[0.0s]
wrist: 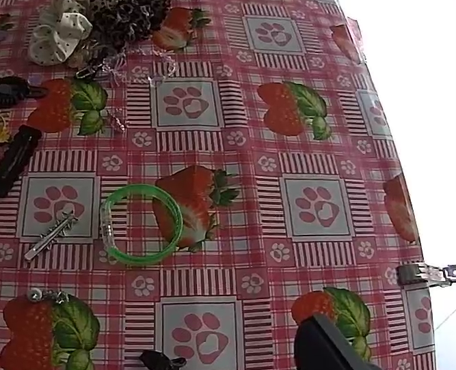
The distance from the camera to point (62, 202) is 0.369 meters.
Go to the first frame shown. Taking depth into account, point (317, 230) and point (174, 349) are 0.179 meters apart.
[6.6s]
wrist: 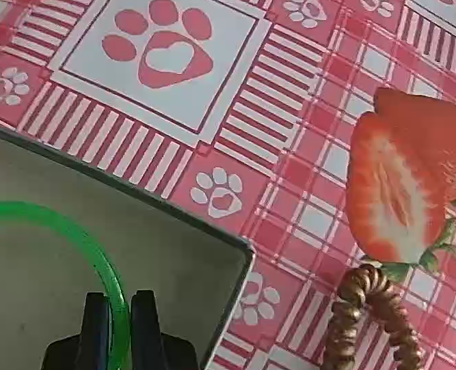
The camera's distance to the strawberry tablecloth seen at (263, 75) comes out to 0.169 meters.
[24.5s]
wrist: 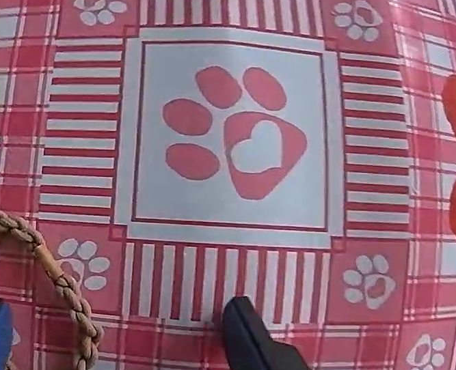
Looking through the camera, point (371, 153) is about 0.143 meters away.
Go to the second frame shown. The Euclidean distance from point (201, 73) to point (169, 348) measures 0.111 meters.
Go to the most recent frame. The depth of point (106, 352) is 0.124 meters.
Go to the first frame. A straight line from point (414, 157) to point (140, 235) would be 1.172 meters long.
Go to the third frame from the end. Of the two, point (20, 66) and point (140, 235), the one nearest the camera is point (140, 235).
